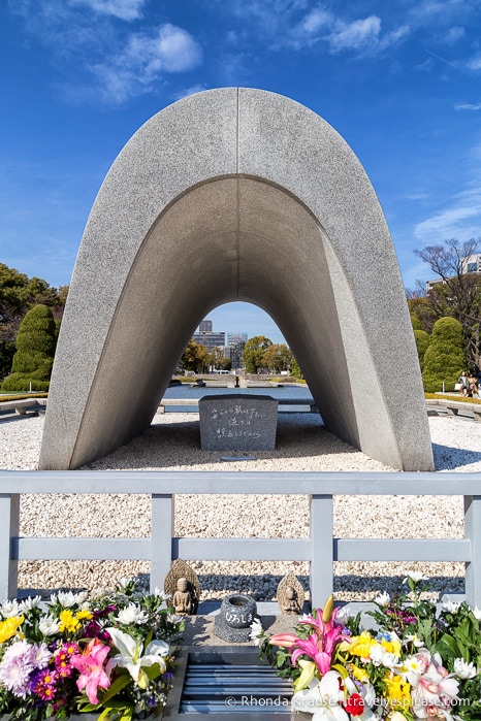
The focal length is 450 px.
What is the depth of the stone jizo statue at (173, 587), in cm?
236.9
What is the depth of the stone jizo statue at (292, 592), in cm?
240.4
